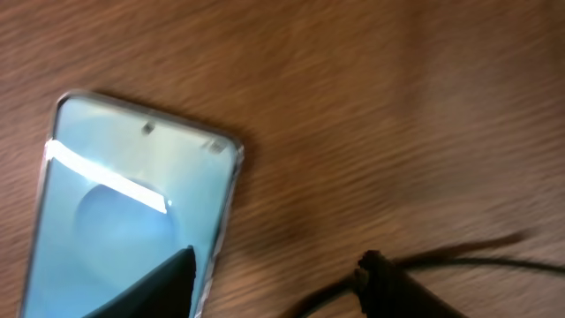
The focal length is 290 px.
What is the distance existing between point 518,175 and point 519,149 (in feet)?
0.035

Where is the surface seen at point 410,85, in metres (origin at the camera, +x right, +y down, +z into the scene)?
(0.051, -0.029, 0.112)

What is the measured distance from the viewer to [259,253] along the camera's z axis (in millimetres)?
119

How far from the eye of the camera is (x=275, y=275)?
12.1 centimetres

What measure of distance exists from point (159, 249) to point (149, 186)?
25mm

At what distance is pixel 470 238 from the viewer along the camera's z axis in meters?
0.120

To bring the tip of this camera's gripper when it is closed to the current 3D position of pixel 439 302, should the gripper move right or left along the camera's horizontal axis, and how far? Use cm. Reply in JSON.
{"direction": "right", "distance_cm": 3.5}

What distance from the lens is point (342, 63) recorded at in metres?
0.110

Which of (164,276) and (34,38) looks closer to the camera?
(164,276)

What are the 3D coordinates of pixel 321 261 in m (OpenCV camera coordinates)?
(0.018, 0.043, 0.120)

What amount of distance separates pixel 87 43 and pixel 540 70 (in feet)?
0.578

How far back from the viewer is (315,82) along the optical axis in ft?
0.365

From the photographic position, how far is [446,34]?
0.109 m

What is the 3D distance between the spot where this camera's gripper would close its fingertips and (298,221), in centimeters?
2.6

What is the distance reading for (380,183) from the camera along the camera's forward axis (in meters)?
0.116

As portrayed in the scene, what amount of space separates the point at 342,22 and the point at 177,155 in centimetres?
7.9

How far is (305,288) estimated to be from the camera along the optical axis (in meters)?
0.122

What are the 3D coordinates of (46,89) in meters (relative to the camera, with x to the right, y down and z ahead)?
(-0.091, -0.027, 0.110)

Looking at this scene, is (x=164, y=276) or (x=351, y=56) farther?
(x=351, y=56)

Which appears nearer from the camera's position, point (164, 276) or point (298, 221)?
point (164, 276)

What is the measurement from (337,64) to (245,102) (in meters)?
0.038

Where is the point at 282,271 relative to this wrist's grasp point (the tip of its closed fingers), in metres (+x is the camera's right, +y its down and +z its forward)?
(0.001, 0.013, 0.026)

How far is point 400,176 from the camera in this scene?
11.6 cm

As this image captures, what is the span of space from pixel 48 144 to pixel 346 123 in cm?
11.8

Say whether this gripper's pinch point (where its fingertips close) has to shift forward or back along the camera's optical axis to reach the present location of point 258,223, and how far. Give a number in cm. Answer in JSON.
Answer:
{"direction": "forward", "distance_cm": 2.3}
